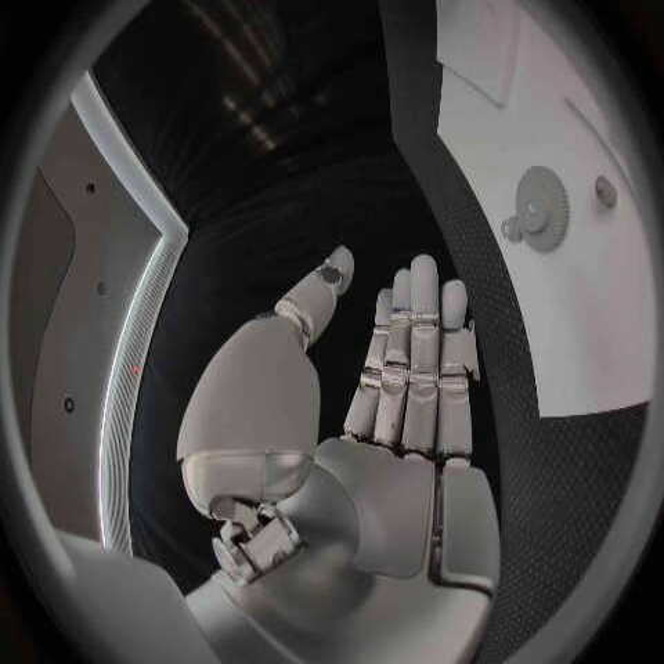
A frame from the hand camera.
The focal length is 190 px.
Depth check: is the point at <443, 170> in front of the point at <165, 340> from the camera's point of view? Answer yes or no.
yes
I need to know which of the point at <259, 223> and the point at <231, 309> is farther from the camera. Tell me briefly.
The farther one is the point at <259, 223>.
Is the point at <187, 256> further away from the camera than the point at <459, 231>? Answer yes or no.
yes
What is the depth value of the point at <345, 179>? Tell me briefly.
Depth: 95.7 cm.
